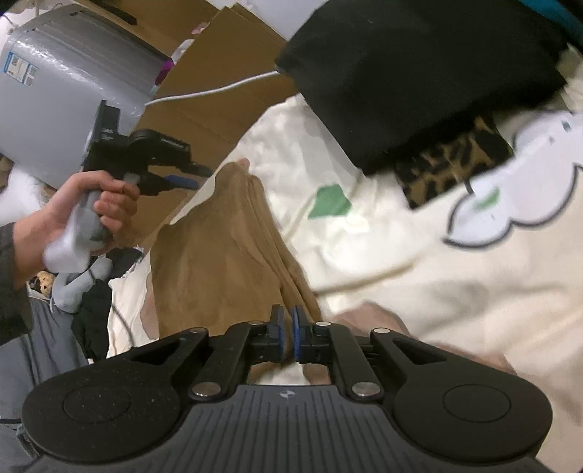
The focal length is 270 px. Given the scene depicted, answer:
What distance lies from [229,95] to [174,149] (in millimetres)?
200

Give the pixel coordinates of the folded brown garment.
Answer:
(219, 254)

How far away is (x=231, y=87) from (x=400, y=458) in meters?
0.488

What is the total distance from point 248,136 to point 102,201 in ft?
0.962

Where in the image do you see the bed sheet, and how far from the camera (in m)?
[401,254], 0.171 m

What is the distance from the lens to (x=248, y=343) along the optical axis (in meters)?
0.087

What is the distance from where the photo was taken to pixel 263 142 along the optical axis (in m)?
0.410

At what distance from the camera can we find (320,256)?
0.220 metres

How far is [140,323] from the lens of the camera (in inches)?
19.64

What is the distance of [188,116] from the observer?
1.536ft

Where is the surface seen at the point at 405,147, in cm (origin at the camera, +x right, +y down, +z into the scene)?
(8.5, -7.3, 17.7)

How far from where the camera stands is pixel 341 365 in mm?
67

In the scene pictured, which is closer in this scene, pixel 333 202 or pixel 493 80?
pixel 493 80

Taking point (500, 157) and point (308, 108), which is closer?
point (500, 157)

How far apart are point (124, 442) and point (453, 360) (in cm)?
8.2

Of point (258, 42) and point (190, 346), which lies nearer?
point (190, 346)

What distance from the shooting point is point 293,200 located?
298 mm

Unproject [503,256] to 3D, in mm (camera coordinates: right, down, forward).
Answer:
(117, 6, 114)

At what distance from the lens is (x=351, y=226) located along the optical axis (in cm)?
22.5
